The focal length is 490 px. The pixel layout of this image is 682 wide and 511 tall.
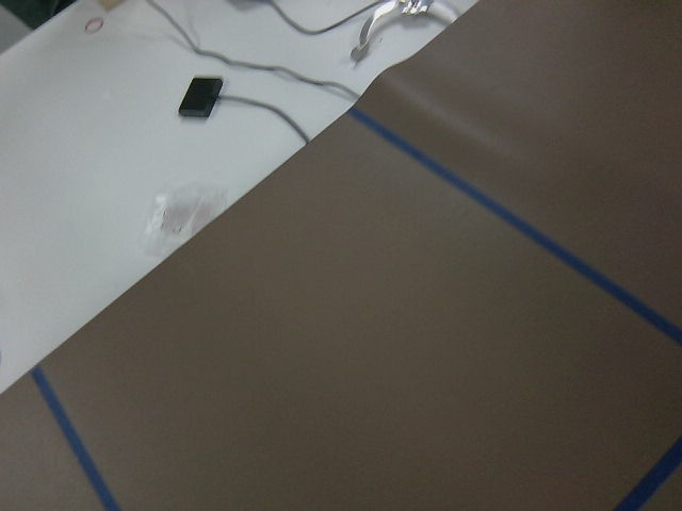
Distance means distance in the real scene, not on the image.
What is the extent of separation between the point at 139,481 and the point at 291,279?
193mm

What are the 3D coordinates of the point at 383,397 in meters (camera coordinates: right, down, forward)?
(0.031, 0.104, 0.366)

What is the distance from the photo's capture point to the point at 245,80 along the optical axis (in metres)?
0.688

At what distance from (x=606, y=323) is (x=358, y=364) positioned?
7.21 inches

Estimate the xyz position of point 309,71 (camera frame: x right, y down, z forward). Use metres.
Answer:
(-0.042, -0.248, 0.659)

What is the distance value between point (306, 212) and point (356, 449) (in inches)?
7.90

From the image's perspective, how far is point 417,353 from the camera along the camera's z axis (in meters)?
0.372

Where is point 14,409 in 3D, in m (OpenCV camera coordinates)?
(-0.277, 0.129, 0.417)

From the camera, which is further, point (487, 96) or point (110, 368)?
point (487, 96)

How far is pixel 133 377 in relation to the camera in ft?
1.345

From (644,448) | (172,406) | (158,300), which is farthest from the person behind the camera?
(158,300)

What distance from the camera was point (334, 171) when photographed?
44.9cm

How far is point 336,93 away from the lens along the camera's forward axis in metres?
0.618

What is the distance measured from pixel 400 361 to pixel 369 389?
0.102ft

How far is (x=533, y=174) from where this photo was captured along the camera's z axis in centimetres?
41.7

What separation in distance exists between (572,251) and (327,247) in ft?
0.636

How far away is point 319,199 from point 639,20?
1.118 ft

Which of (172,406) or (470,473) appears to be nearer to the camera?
(470,473)

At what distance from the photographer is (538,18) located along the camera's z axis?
0.478m

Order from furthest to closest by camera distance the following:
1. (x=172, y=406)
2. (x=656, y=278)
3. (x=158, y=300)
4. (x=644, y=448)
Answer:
(x=158, y=300)
(x=172, y=406)
(x=656, y=278)
(x=644, y=448)

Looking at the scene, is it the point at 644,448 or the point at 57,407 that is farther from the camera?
the point at 57,407

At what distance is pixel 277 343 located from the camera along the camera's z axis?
0.397 metres

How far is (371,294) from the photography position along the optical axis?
1.303 ft
